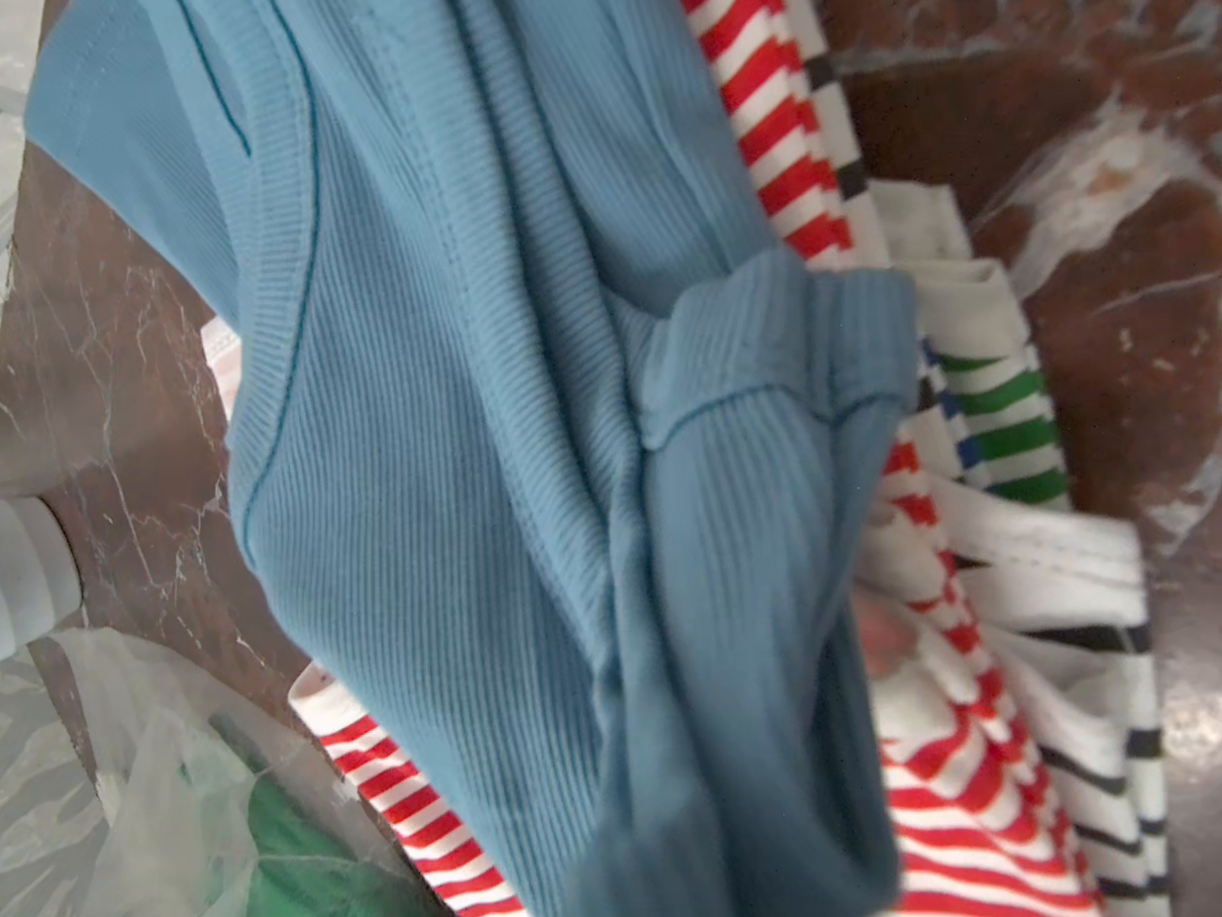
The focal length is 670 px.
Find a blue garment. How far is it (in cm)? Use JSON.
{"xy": [373, 84], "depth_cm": 11.7}
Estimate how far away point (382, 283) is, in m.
0.126
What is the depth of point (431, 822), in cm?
19.7
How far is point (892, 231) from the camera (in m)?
0.122
